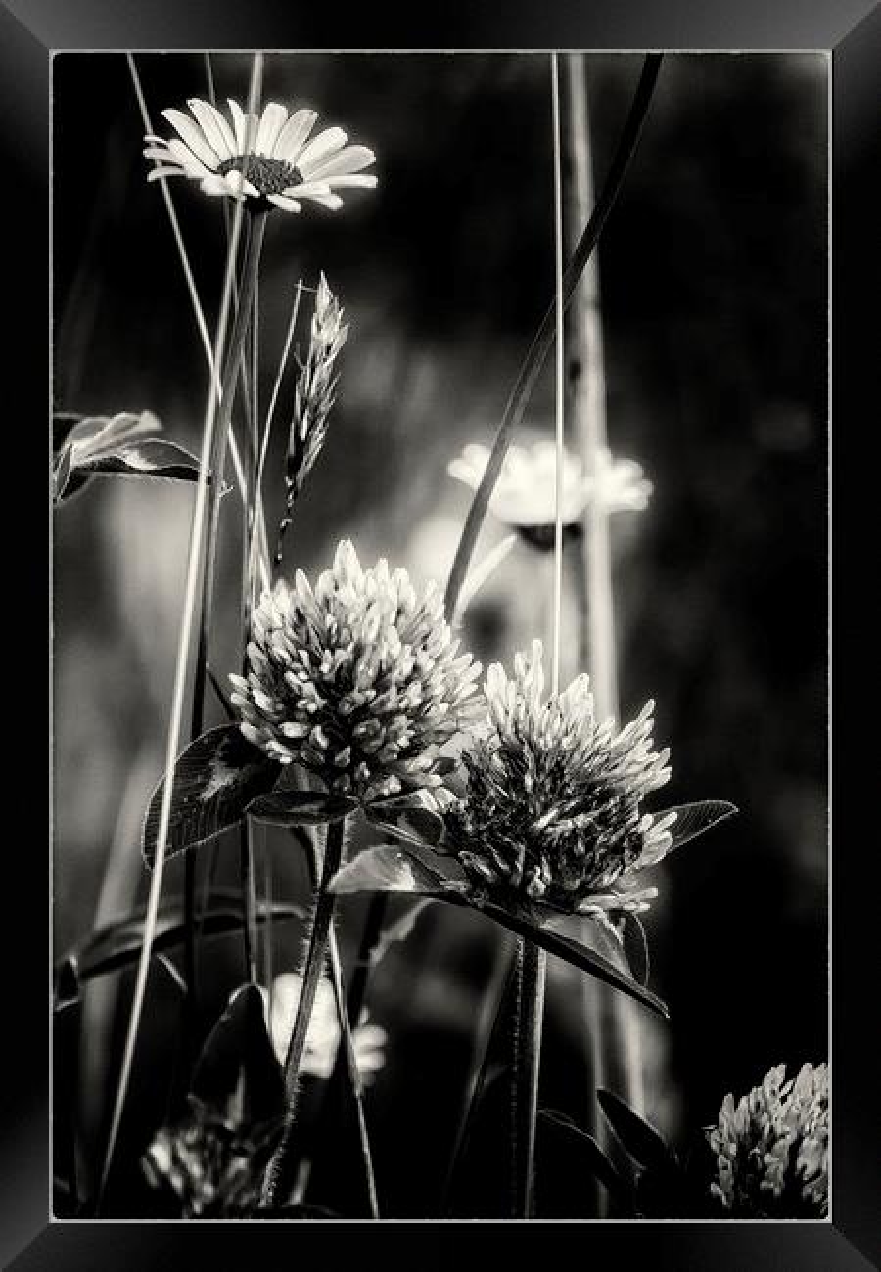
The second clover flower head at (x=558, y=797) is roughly 3 centimeters across.
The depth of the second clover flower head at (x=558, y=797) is 26 centimeters.
